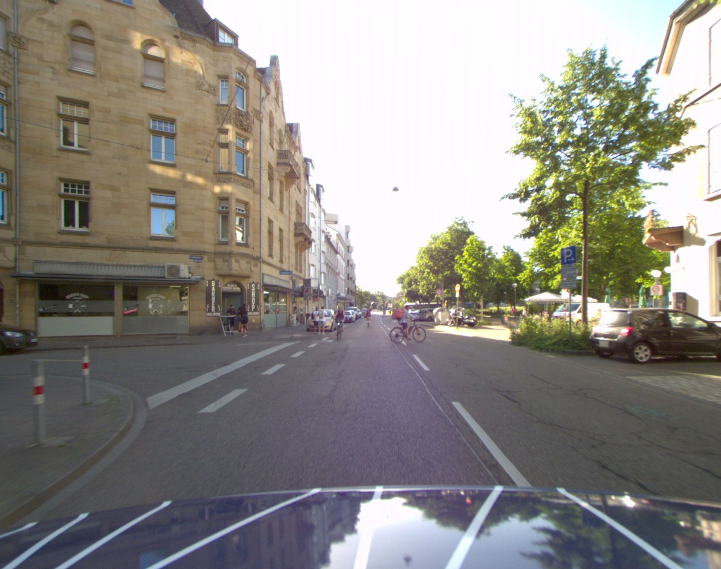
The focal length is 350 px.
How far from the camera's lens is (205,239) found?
19841mm

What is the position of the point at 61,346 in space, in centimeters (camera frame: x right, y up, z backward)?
(-1317, -279, -1631)

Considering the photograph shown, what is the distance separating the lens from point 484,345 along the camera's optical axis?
52.9ft

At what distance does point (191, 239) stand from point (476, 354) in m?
15.7

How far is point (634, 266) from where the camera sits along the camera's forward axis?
30102 mm

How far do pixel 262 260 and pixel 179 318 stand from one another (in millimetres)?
5921

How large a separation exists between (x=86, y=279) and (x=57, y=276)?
5.57 ft

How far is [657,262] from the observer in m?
30.3

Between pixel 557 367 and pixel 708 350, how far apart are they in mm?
3627

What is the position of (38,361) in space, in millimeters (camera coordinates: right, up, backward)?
(-10667, -2615, -12255)

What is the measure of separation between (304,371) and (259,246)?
48.8ft

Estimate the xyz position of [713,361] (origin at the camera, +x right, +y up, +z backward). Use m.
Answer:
(9.20, -1.99, -8.55)

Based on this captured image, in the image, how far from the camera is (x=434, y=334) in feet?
73.0

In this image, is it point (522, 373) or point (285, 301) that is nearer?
point (522, 373)

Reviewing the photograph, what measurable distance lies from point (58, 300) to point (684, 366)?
28886mm

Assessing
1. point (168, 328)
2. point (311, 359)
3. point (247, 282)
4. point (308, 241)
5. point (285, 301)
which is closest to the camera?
point (311, 359)

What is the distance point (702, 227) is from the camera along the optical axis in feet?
42.2

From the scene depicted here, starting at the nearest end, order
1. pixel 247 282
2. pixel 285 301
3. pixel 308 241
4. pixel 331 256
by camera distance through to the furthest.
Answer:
pixel 247 282 < pixel 285 301 < pixel 308 241 < pixel 331 256

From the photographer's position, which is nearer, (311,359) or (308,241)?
(311,359)

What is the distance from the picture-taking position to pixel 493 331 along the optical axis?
2529cm

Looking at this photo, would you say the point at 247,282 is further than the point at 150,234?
Yes

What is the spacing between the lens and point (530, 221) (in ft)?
45.4

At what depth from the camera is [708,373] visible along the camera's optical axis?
8485 millimetres
